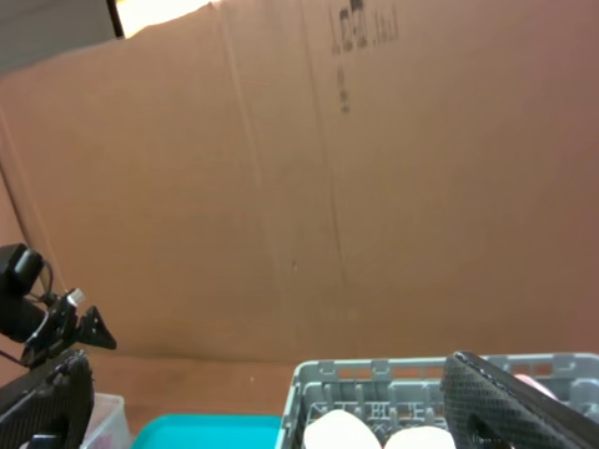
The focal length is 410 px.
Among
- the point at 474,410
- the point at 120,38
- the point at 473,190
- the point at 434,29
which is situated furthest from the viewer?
the point at 120,38

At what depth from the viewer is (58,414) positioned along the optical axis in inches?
3.00

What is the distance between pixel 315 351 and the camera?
90.6cm

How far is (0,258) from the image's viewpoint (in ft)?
1.943

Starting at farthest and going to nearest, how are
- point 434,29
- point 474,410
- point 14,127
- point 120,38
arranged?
point 14,127
point 120,38
point 434,29
point 474,410

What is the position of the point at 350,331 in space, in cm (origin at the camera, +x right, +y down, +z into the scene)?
(10.5, 22.5, 86.5)

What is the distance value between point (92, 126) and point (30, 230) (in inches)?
15.48

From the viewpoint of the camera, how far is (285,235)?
0.832m

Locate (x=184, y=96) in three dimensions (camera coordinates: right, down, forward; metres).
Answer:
(-0.232, -0.256, 0.794)

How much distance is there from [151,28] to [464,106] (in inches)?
23.46

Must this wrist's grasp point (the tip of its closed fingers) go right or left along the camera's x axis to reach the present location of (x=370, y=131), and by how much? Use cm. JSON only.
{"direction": "right", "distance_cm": 13.1}

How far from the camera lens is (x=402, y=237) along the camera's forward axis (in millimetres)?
772

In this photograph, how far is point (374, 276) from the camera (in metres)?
0.812

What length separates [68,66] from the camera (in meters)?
0.847

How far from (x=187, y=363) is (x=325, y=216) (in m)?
0.537

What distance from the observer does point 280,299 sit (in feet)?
2.911

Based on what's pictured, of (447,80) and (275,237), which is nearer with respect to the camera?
(447,80)

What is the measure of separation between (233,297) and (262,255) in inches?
5.32

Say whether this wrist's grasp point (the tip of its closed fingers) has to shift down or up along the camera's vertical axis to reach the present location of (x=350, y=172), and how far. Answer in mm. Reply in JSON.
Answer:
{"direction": "up", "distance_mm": 130}

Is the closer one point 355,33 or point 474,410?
point 474,410

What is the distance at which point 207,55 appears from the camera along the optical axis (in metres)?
0.756

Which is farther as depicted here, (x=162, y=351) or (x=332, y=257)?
(x=162, y=351)

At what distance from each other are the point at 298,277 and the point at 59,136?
0.655m

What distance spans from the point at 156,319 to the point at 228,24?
711 mm

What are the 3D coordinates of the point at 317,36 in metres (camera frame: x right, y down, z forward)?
(0.030, -0.323, 0.698)

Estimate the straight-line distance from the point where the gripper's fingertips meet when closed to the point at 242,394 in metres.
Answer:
0.836

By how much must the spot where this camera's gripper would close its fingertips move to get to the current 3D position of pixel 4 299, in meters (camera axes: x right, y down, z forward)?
(-0.418, 0.075, 0.455)
